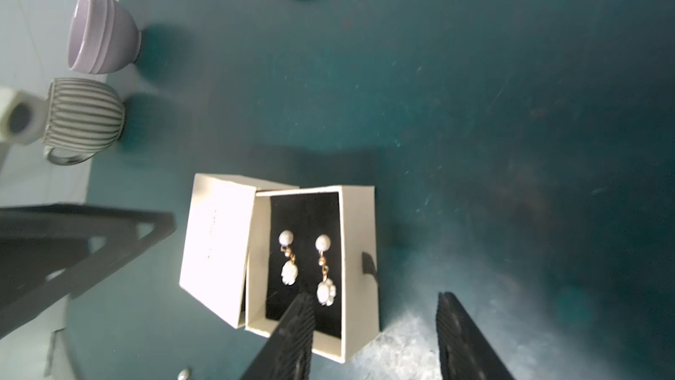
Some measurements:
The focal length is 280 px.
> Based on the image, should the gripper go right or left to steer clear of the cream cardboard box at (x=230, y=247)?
right
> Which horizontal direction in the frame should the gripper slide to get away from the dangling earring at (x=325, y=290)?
right
